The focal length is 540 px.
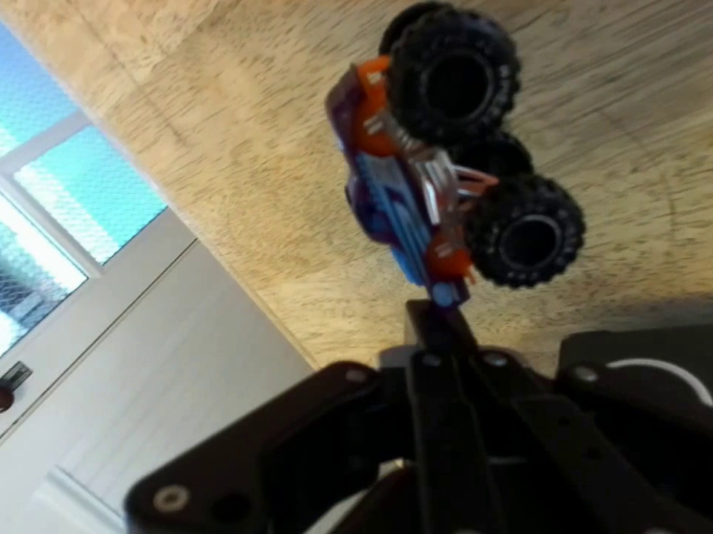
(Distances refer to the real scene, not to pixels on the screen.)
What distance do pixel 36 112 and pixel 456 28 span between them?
148.9cm

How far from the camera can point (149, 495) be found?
84 millimetres

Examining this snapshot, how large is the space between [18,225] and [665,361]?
4.546 ft

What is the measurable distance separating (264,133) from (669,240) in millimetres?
173

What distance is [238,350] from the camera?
1.437m

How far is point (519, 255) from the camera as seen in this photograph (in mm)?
128

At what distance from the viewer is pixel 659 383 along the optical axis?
0.176 metres

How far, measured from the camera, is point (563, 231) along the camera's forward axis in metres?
0.127

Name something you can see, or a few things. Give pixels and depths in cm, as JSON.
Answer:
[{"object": "toy truck", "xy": [394, 194], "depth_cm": 13.7}]

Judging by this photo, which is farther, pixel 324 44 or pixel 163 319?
pixel 163 319

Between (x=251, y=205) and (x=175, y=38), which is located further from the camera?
(x=251, y=205)

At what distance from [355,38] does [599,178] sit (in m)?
0.103

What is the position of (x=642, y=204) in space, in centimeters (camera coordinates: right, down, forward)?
(10.2, -2.2, 19.9)

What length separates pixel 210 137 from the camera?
0.878ft

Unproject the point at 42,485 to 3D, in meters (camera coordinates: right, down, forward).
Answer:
(-0.607, 0.423, 1.026)

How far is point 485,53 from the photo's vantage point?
0.375 ft

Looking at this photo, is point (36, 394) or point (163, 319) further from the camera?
point (163, 319)

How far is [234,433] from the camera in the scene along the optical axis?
100 mm
